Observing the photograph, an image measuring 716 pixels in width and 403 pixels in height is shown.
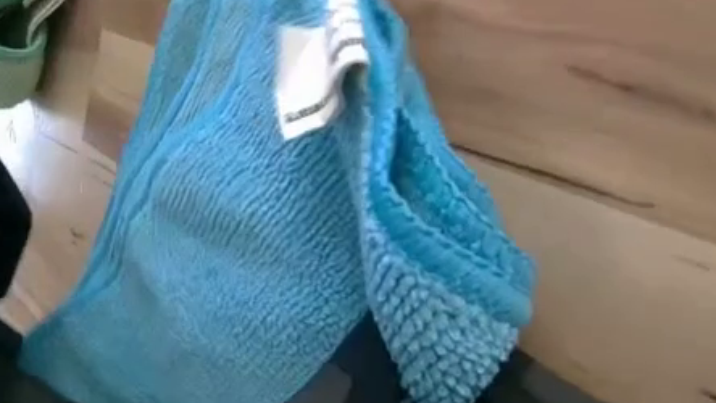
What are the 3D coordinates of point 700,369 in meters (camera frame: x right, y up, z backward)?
(0.052, -0.025, -0.075)

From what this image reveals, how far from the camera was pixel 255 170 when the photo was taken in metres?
0.120

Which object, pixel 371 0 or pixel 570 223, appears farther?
pixel 371 0

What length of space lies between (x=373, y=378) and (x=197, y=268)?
0.075 meters

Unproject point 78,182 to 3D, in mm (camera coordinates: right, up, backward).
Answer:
(-107, 7, -202)

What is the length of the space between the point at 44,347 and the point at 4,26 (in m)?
0.154

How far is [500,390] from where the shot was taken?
0.065 meters

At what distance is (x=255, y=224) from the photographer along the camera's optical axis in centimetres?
11.9

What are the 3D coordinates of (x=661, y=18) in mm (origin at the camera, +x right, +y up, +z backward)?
(48, 29, -82)

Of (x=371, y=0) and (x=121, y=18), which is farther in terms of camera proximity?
(x=121, y=18)

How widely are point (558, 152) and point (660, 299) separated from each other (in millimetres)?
29

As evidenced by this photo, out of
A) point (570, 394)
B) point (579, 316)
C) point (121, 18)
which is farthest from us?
point (121, 18)

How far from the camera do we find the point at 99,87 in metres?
0.196

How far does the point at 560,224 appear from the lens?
89 mm

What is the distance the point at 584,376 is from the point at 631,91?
48 millimetres

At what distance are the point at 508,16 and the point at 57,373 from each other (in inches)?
5.99

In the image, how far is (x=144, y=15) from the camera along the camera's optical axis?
17.9 cm

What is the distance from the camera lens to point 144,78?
0.579ft

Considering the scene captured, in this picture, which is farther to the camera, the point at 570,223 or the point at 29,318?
the point at 29,318

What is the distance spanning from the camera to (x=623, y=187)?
84 millimetres

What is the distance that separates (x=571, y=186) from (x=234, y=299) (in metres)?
0.078

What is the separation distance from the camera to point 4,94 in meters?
0.229

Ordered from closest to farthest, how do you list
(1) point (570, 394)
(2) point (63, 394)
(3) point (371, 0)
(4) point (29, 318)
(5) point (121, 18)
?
(1) point (570, 394) → (3) point (371, 0) → (2) point (63, 394) → (5) point (121, 18) → (4) point (29, 318)
